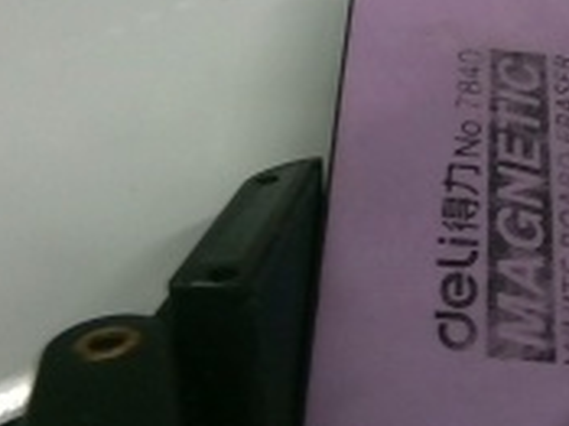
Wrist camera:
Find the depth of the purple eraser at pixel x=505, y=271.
7.9 centimeters
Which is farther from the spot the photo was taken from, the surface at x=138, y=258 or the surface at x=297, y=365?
the surface at x=138, y=258
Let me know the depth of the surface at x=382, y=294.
8.0 centimeters
